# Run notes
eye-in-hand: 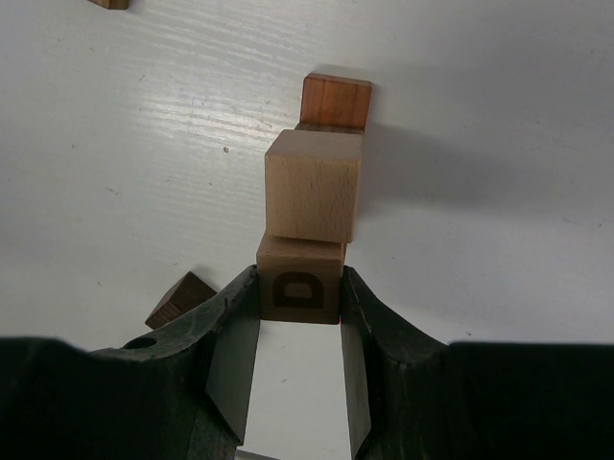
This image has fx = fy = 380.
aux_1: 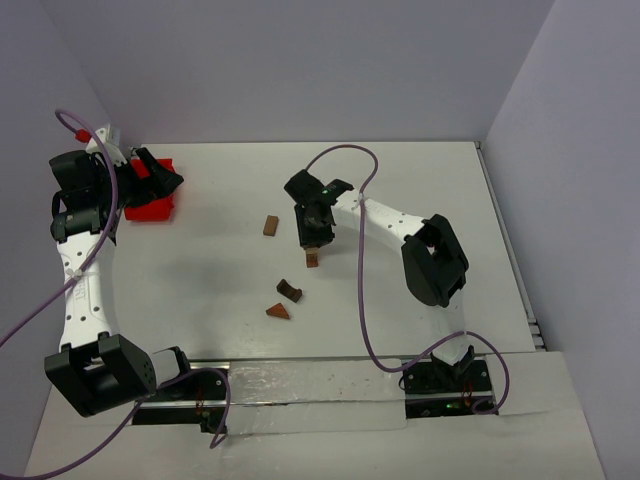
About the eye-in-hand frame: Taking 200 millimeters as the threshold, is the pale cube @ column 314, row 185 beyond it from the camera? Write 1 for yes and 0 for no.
0

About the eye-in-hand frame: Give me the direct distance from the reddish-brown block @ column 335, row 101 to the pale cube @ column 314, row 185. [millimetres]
62

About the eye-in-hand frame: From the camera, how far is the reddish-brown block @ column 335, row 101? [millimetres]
164

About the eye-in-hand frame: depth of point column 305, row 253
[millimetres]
130

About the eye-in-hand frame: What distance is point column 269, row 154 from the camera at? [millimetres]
117

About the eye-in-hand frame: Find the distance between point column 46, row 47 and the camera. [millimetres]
183

